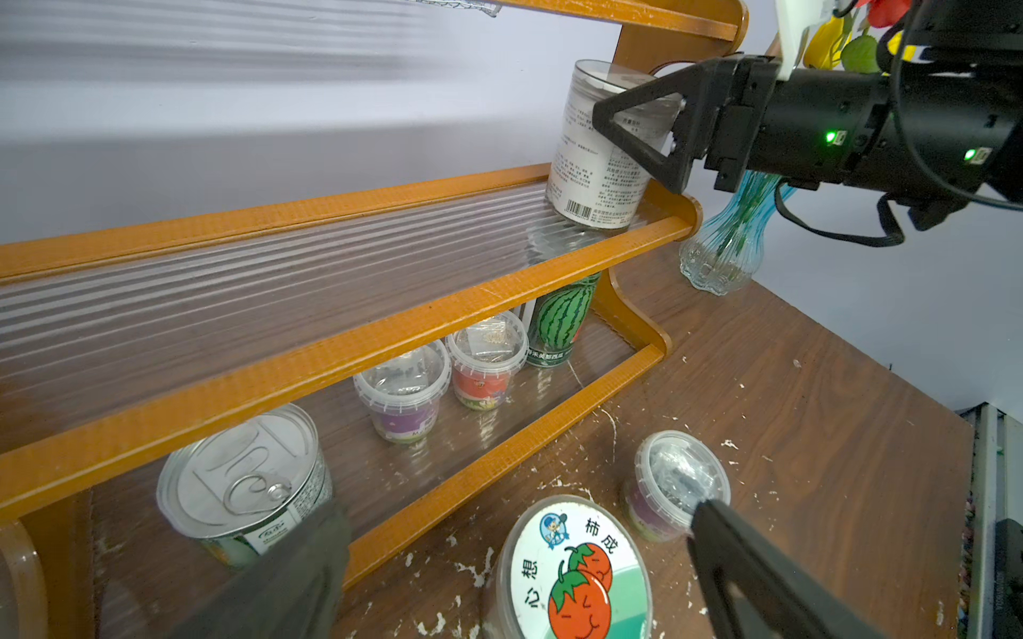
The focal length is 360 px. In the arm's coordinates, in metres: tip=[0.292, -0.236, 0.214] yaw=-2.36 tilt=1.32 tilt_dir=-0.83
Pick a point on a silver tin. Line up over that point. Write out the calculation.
Silver tin: pixel (587, 183)
Where the gripper would land: below the picture
Offset right in the picture ~ 0.056 m
Offset up in the picture ~ 0.236 m
Picture right, in the arm's axes = (cos(yaw), sin(yaw)) = (cos(-2.36), sin(-2.36)) = (-0.710, -0.704)
Picture up, in the arm's axes = (-sin(yaw), cos(yaw)) = (0.704, -0.710)
Move = offset right * picture right + offset up * picture up = 0.056 * (-0.710, -0.704) + 0.236 * (0.704, -0.710) = (0.126, -0.207) m
Target = tip + move = (0.292, -0.236) + (0.126, -0.207) = (0.418, -0.443) m
Distance to move = sqrt(0.126**2 + (-0.207)**2) = 0.242 m
Already lined up (within 0.02 m)? 0.242 >= 0.02, so no
